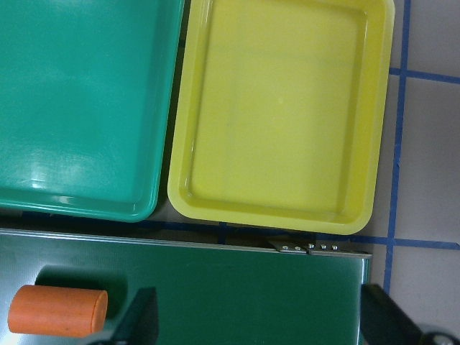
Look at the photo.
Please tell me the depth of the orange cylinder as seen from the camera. 335 millimetres
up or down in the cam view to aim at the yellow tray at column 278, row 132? up
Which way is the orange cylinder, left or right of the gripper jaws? left
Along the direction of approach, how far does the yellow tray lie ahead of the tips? 297 millimetres
